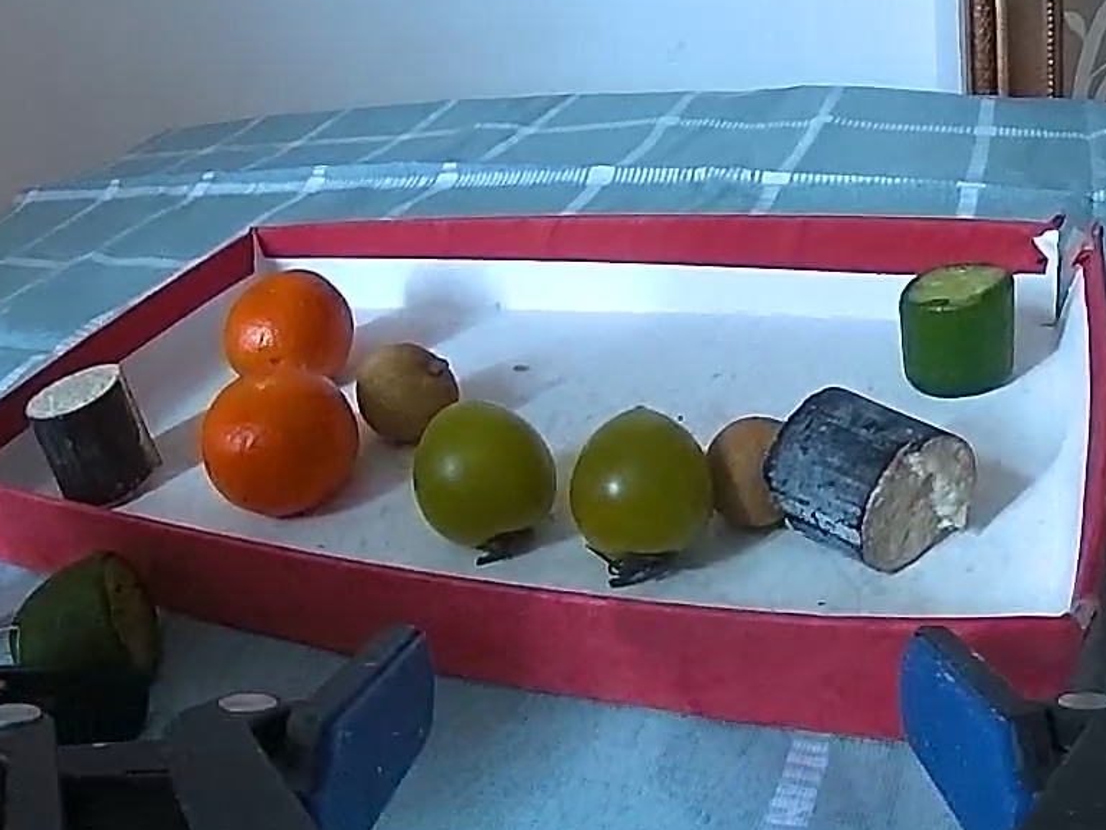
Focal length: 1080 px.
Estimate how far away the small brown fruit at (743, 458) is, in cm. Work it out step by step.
Physical size ≈ 2.6 cm
Edge pixels: (742, 418), (746, 528)
Apparent size = sqrt((746 - 742)^2 + (528 - 418)^2) = 110 px
Distance = focal length * physical size / apparent size = 1080 * 2.6 / 110 = 25.5 cm
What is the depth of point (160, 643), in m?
0.234
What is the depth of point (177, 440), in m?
0.331
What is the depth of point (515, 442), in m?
0.255
